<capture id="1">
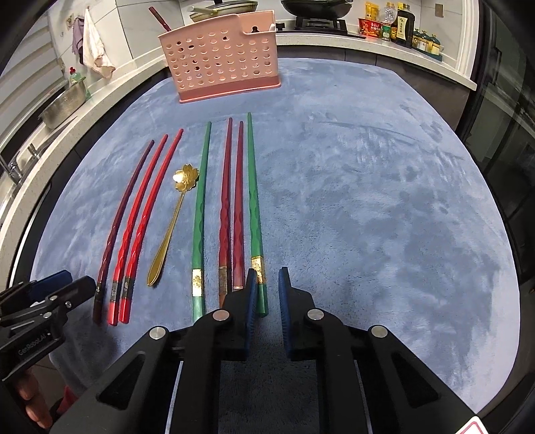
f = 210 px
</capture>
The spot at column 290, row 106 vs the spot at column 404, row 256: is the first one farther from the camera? yes
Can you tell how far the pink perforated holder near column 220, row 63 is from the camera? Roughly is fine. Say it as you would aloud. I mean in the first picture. two hundred forty-nine millimetres
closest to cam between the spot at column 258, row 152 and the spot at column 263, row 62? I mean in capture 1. the spot at column 258, row 152
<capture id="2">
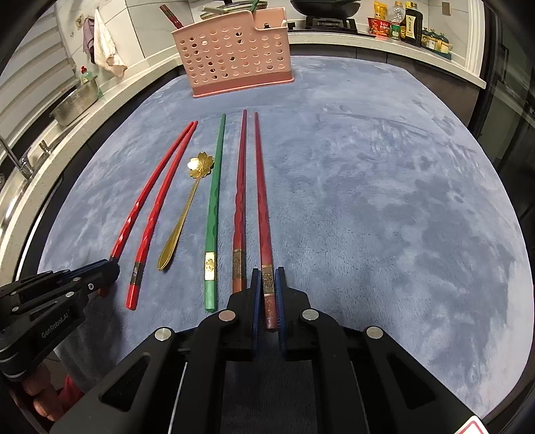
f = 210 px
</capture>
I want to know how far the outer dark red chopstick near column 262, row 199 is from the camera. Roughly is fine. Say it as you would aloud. one hundred fifty-nine millimetres
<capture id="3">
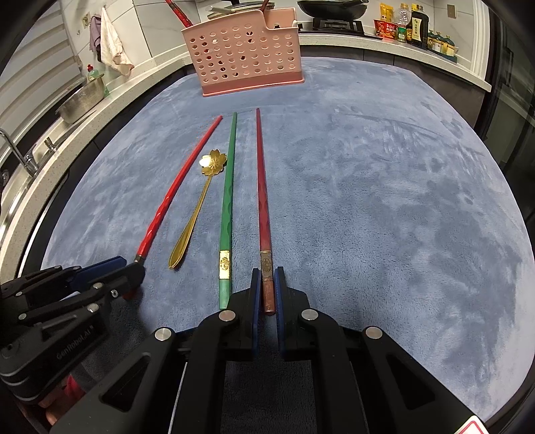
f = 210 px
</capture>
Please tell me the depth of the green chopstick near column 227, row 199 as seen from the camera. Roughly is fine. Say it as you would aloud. one hundred sixty-two millimetres
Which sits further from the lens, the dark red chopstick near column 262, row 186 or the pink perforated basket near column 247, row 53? the pink perforated basket
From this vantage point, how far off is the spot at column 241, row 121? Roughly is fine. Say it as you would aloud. two hundred thirty-five millimetres
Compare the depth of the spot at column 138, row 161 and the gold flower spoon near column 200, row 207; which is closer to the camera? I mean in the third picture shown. the gold flower spoon near column 200, row 207
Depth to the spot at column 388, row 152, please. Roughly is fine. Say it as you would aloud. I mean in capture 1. one hundred eighty-eight millimetres
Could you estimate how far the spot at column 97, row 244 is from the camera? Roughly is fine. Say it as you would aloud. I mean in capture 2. one hundred sixty-six millimetres
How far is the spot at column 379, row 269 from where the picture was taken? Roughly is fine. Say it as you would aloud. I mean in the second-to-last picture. one hundred sixteen millimetres
